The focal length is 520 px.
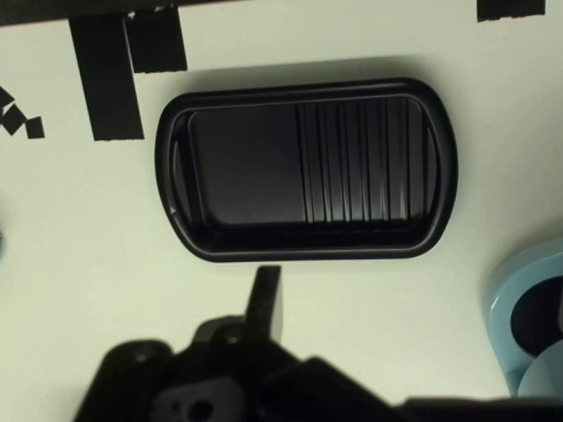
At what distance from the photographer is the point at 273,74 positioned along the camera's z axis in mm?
448

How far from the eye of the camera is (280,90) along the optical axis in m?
0.445

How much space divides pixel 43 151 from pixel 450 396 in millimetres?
477

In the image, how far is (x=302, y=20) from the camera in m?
0.428

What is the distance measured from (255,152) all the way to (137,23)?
148 mm

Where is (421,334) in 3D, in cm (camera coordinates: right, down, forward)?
(13.8, 12.3, 50.5)

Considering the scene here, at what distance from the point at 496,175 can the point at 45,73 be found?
413 mm

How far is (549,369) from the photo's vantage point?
31.2cm

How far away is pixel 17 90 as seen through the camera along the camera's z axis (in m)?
0.503

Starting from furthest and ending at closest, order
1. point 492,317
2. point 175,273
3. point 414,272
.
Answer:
1. point 175,273
2. point 414,272
3. point 492,317

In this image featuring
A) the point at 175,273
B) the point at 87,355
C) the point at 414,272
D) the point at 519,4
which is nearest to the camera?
the point at 519,4

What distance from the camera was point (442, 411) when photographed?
9.2cm

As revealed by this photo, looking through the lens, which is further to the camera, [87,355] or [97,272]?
[87,355]

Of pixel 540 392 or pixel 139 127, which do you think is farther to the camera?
pixel 139 127

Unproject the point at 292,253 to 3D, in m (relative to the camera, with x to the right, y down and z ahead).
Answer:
(0.011, 0.039, 0.477)

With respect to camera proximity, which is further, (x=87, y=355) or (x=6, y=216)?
(x=87, y=355)

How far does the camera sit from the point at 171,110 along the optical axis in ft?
1.504

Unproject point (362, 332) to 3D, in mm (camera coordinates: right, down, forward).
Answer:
(82, 122, 517)

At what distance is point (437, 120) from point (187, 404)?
353mm

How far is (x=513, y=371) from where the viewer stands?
17.37 inches

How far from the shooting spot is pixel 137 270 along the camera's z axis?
0.547 m

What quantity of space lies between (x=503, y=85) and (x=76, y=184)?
0.404m

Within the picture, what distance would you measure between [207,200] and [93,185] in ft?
0.380
